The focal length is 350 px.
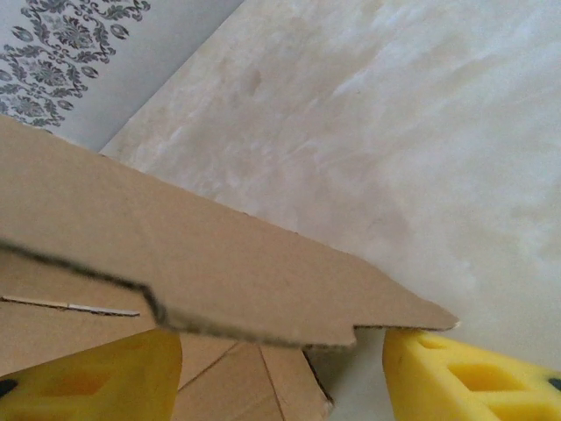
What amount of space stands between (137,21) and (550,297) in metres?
0.34

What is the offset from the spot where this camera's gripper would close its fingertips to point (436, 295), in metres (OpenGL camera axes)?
(0.049, 0.009, -0.016)

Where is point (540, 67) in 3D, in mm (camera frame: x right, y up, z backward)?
(82, 46, -107)

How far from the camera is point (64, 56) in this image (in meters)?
0.32

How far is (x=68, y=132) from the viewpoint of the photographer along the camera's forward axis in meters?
0.40

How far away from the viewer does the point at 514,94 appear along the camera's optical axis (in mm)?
110

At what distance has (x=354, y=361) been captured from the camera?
0.399 ft

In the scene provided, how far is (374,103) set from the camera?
14.6 centimetres

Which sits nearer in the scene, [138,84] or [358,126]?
[358,126]

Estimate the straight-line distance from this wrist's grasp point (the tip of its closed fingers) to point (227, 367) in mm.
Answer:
82

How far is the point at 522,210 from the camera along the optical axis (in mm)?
100

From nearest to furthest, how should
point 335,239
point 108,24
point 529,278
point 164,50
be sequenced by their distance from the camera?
1. point 529,278
2. point 335,239
3. point 108,24
4. point 164,50

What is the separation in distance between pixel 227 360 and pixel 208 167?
117mm

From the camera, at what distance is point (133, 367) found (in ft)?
0.22

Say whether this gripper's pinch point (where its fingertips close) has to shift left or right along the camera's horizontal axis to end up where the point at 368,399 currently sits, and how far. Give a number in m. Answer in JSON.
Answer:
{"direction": "right", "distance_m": 0.029}

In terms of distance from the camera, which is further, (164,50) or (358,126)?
(164,50)

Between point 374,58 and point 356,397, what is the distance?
0.14m

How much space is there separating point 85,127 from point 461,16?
1.300 ft

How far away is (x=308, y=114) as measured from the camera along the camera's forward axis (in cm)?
17.2

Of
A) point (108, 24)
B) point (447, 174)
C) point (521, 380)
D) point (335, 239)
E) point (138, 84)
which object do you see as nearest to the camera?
point (521, 380)

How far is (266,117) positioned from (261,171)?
0.109 ft

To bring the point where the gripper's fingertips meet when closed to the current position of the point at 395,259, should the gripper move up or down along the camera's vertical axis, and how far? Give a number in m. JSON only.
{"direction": "up", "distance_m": 0.019}

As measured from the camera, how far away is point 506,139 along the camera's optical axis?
0.355 feet

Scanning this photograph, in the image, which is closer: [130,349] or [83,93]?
[130,349]

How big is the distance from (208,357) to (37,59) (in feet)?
1.05

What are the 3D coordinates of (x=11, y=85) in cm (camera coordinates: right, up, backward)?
(-26.6, 12.7, -33.7)

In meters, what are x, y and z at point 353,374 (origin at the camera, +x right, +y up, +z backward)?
(0.026, -0.056, -0.121)
